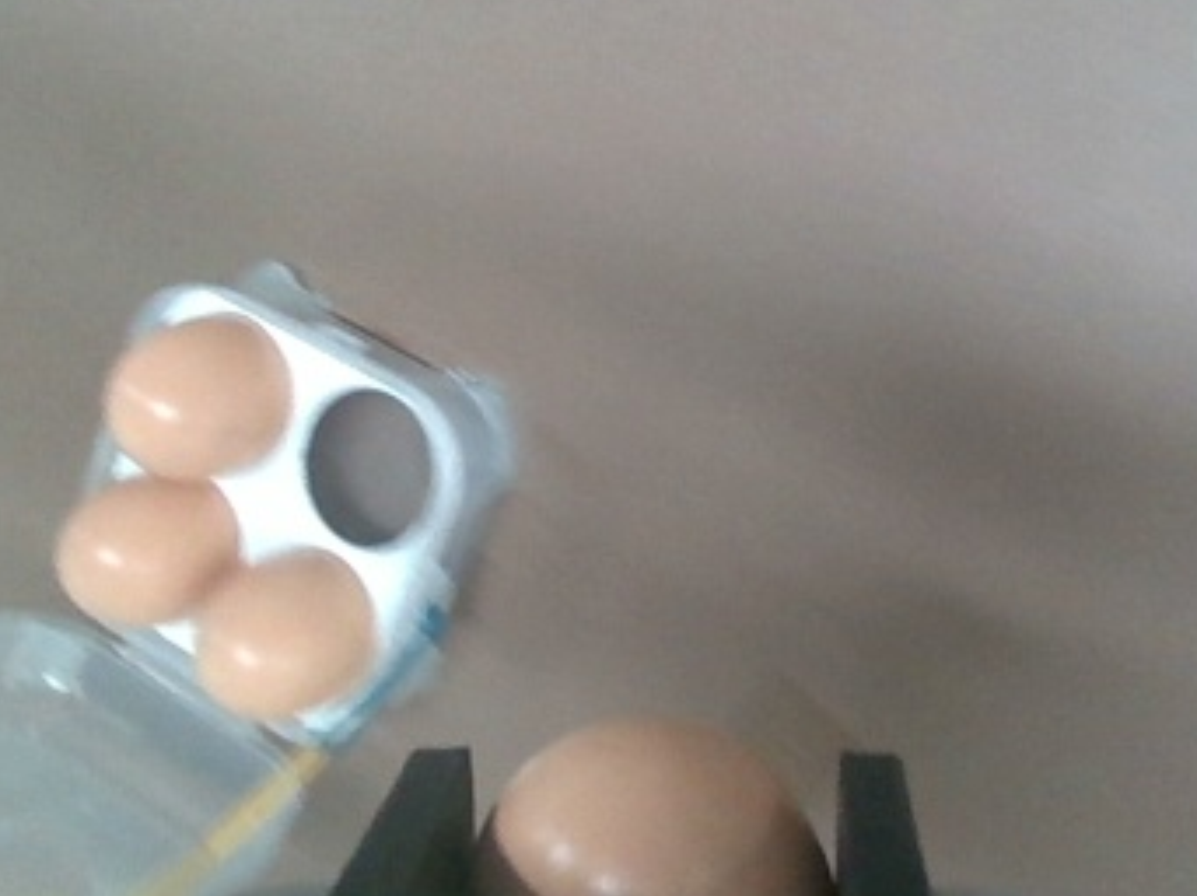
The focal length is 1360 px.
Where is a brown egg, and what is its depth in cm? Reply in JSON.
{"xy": [201, 390], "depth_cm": 32.6}
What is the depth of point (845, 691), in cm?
33.3
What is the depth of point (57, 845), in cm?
29.2
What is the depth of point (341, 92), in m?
0.369
